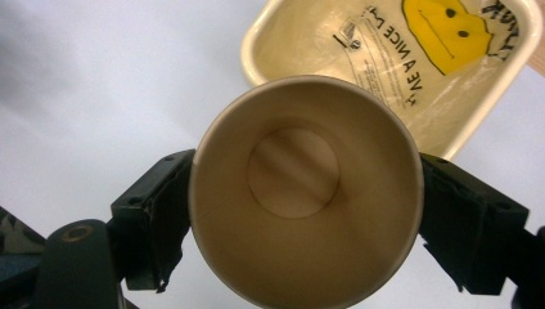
**Question:** Checking: how far is the point at (91,189) from my camera right now?
**Answer:** I'd estimate 321 mm.

**Question:** Depth to the paper cup at pixel (302,193), please.
**Answer:** Around 161 mm.

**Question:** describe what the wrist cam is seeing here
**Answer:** A round tan object, probably a cup or tub, sits between two black gripper fingers, with a circular patch at its centre. Behind it is a pale cream bin with printed text and a yellow cartoon face with black eyes. Both are over a plain light surface.

**Question:** i need the depth for the cream bin at pixel (387,77)
**Answer:** 309 mm from the camera.

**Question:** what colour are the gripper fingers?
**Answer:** The gripper fingers are black.

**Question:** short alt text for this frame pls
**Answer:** Gripper around a round tan object near a printed bin

